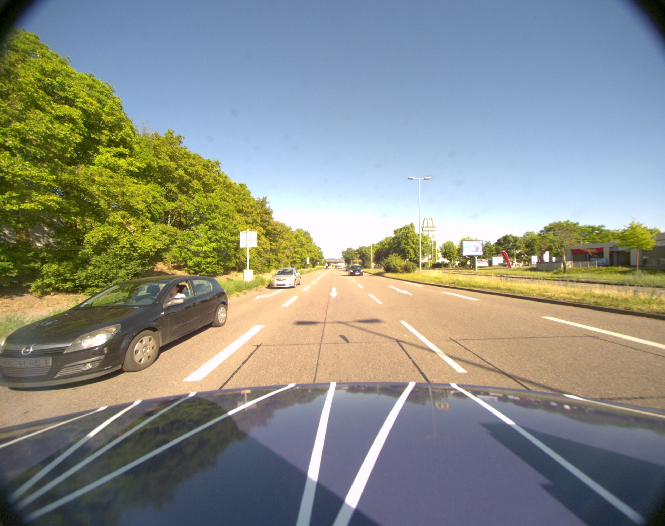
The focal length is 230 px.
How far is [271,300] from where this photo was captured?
1202 cm

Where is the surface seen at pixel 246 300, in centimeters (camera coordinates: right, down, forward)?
(-449, 180, 1206)

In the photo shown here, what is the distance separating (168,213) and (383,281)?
64.2 feet

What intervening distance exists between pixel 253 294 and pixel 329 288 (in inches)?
204

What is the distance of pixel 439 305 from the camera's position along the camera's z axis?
29.5 ft

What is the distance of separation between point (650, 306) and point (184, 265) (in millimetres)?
25724

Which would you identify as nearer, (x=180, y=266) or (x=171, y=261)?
(x=171, y=261)

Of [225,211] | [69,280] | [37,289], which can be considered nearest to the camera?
[37,289]

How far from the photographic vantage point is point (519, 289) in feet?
33.1

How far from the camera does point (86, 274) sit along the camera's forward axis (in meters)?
9.28

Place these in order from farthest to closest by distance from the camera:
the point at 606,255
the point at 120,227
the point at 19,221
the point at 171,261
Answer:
the point at 606,255 → the point at 171,261 → the point at 120,227 → the point at 19,221

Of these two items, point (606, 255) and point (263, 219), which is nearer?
point (263, 219)

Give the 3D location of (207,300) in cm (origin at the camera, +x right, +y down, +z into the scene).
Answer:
(-312, 86, 575)

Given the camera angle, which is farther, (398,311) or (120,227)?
(120,227)

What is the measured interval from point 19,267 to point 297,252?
185 feet

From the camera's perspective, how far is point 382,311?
8.17m

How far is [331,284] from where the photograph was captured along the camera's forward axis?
66.2ft

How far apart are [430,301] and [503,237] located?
56301 millimetres

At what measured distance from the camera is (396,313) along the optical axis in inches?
311

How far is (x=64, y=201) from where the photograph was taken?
9080mm

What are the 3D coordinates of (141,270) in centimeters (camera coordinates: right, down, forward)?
(-977, 26, 1188)

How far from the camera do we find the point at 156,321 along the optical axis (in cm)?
409

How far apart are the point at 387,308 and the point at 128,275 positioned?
12.2 metres
